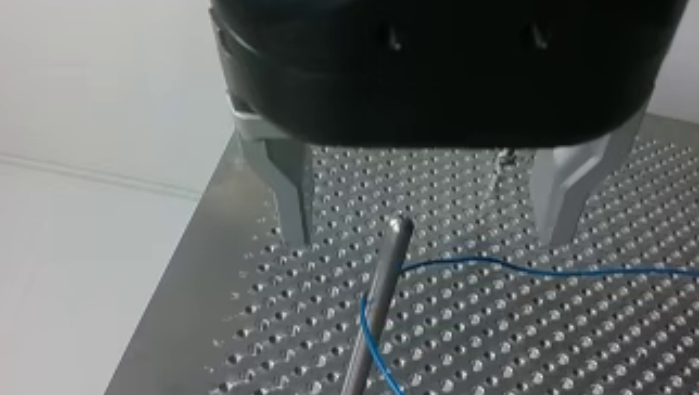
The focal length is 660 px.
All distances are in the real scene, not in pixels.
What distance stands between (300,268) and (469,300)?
0.124 meters

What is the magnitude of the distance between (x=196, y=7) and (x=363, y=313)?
1033 mm

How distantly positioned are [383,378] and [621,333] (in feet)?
0.615

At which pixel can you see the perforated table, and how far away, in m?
(669, 372), 0.446 m

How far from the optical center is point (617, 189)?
0.614m

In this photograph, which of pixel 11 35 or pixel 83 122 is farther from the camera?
pixel 83 122

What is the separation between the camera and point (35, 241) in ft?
4.369

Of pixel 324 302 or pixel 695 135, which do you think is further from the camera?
pixel 695 135

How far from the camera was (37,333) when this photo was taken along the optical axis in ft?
3.851

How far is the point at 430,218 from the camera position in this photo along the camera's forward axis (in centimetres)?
53.5

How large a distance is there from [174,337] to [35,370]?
0.848 m

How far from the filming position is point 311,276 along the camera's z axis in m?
0.462

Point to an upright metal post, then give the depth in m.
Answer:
[376, 326], 0.312 m

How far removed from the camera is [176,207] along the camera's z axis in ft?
4.836

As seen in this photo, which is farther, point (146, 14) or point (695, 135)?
point (146, 14)

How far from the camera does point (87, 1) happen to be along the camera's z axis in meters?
1.237

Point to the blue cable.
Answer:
(604, 272)

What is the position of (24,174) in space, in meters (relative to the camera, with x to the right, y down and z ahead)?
(-0.708, -0.050, 1.477)

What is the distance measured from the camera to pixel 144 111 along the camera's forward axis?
137.3cm

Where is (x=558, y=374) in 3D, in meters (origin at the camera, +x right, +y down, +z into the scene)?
(0.138, 0.116, 0.430)
